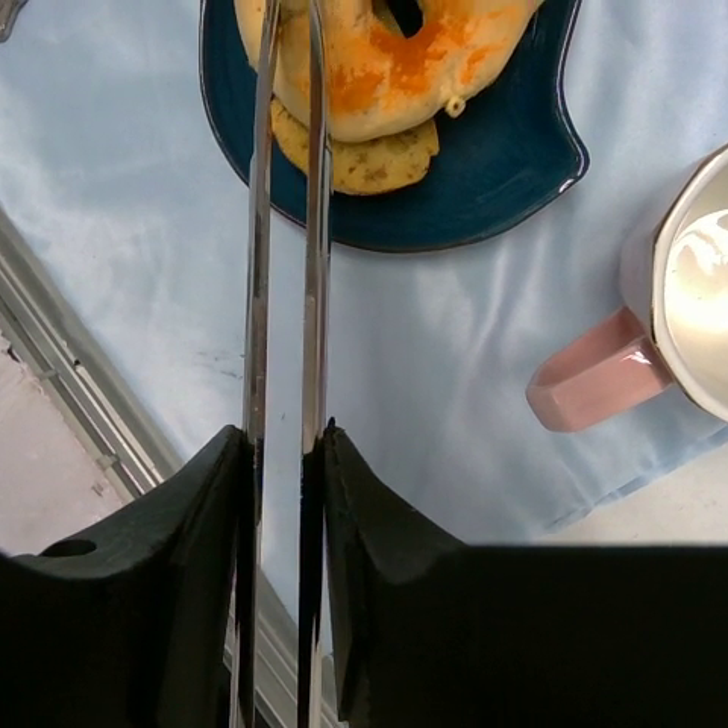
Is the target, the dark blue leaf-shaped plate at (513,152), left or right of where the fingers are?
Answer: right
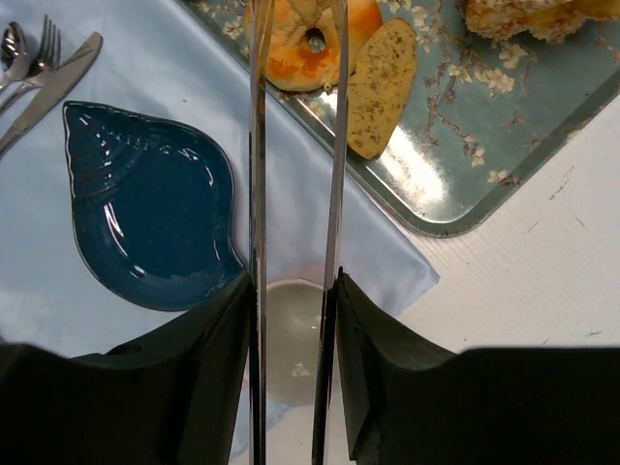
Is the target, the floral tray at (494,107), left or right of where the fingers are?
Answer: right
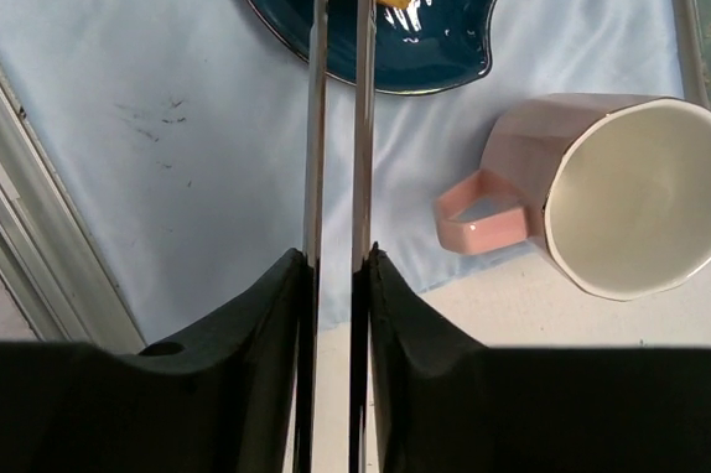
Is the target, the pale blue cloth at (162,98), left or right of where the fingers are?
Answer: left
